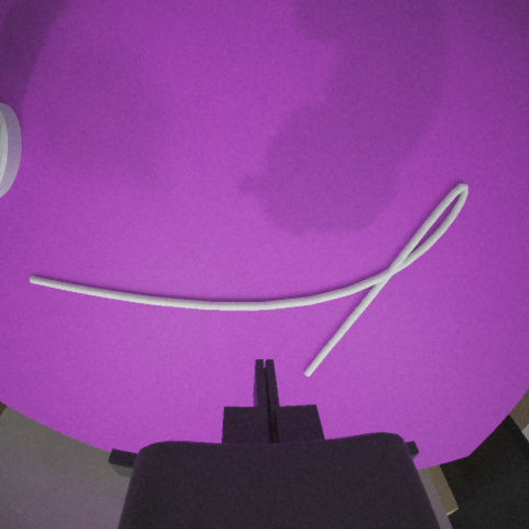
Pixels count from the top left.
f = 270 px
Report the depth value at the spot at pixel (477, 87). Report lengths in centimeters.
=> about 13.7 cm
Gripper needs to face the spot at pixel (477, 87). What's the shift across and up/down in centimeters?
=> 19.0 cm to the right, then 17.3 cm up
left or right of the gripper, the spot at pixel (116, 355)?
=> left
How much lateral travel brings the tool tip in line with the spot at pixel (337, 57) in centimeters?
=> 5.6 cm to the right
